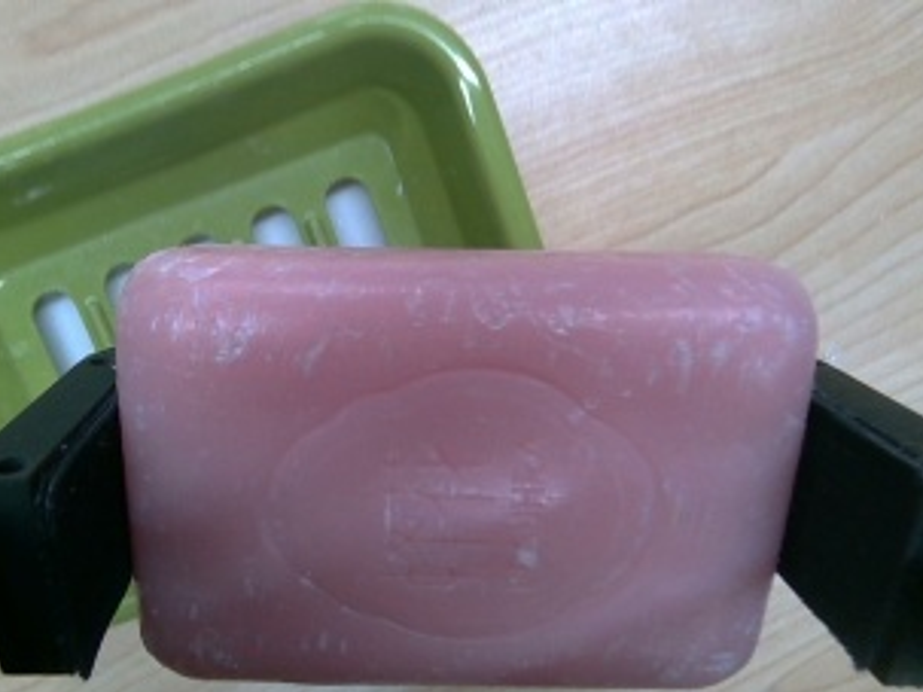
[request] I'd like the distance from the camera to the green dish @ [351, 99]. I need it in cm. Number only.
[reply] 13.7
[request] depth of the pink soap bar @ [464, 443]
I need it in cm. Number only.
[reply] 7.1
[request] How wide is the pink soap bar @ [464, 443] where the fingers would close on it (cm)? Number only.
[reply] 5.0
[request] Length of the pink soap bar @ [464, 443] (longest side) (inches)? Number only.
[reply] 3.0
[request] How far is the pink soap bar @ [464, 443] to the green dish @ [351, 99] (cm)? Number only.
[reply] 9.3
